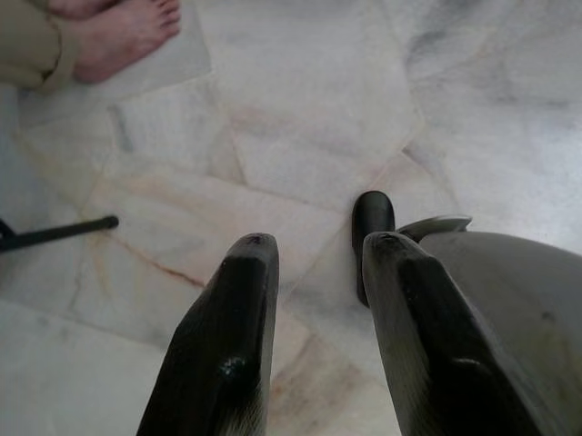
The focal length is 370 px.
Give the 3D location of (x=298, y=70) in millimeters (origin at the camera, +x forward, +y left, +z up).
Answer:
(671, -5, 262)

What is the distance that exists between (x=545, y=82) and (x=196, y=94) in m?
0.610

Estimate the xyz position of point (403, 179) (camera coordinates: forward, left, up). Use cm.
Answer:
(64.8, -18.5, 6.4)

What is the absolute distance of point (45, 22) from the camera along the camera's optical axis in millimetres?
555

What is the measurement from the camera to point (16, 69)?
21.33 inches

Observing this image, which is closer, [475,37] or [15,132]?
[475,37]

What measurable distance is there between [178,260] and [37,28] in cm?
41.2

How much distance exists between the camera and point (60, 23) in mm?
596

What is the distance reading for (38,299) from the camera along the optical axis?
2.448 feet

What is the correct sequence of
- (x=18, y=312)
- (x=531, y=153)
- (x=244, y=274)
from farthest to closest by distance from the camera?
1. (x=18, y=312)
2. (x=531, y=153)
3. (x=244, y=274)

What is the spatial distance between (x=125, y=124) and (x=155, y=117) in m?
0.064

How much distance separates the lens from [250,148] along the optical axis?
675 millimetres

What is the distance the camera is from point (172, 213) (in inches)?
27.51

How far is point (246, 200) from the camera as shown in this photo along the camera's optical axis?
2.205ft

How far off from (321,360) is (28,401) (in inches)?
23.87

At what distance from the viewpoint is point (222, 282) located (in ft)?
0.232

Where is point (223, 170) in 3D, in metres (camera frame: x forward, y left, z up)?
(0.681, 0.131, 0.084)

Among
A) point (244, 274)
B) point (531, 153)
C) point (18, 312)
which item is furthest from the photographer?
point (18, 312)

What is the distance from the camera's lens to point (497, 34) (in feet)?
2.135

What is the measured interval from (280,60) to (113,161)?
14.77 inches

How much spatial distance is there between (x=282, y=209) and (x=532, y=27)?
1.742 ft

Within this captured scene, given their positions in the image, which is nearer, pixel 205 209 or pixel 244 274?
pixel 244 274

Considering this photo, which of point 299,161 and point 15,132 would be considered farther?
point 15,132
